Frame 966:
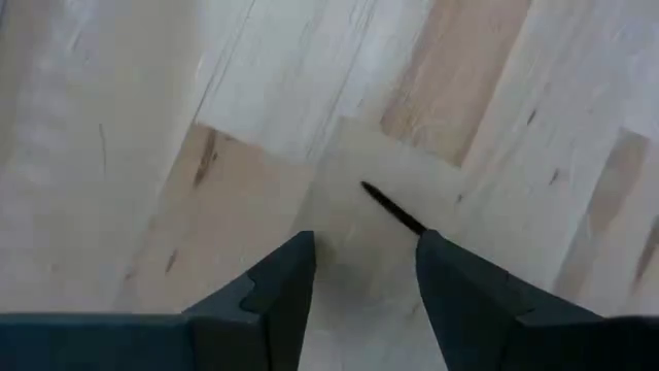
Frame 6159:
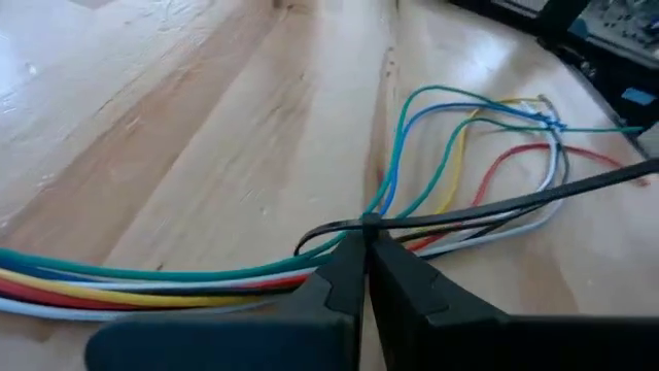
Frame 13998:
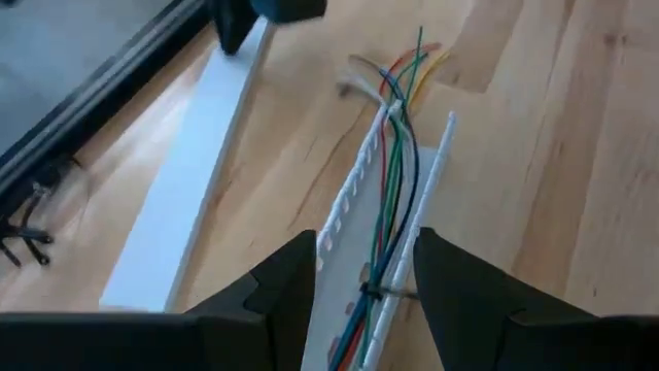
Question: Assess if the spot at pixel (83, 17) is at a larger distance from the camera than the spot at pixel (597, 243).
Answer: yes

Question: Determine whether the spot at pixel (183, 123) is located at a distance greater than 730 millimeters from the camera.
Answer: no

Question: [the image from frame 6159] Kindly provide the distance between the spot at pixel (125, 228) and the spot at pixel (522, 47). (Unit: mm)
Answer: 470 millimeters

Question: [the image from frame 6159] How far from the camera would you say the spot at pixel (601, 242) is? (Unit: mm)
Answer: 185 millimeters

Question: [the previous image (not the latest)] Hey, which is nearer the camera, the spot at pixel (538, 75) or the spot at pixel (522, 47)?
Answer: the spot at pixel (538, 75)

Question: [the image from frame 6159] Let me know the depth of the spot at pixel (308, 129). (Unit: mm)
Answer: 173 millimeters

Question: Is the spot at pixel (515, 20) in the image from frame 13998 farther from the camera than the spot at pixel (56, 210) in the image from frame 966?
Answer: yes

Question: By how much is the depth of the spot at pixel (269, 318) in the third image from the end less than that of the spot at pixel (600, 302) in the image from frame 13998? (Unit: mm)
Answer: 138 millimeters

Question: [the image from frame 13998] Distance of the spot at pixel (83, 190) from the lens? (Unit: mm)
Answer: 284 millimeters

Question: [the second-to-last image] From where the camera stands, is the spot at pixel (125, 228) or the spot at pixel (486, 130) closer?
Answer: the spot at pixel (125, 228)

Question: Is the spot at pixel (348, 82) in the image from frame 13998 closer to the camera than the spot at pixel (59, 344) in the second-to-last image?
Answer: no

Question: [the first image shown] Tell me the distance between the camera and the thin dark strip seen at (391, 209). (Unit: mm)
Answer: 101 millimeters

